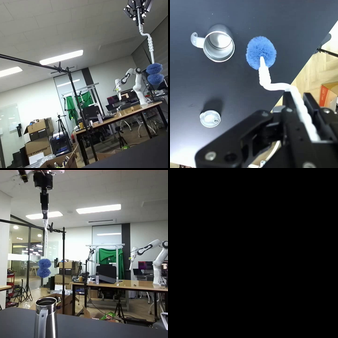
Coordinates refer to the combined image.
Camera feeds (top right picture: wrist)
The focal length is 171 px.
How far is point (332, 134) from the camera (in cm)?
9.6
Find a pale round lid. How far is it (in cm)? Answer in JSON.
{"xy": [208, 118], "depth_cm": 79.1}
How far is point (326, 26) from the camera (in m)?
0.83
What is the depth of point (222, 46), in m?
0.70
